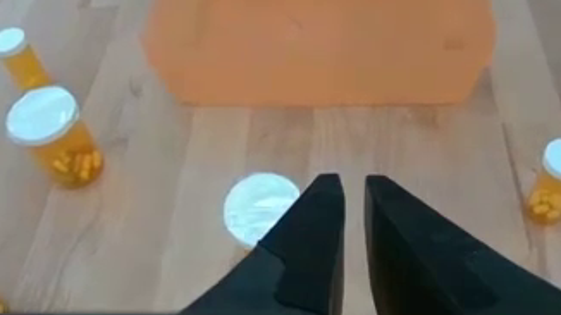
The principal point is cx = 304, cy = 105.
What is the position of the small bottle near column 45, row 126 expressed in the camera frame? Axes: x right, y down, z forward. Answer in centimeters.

(-16.5, 1.3, 35.5)

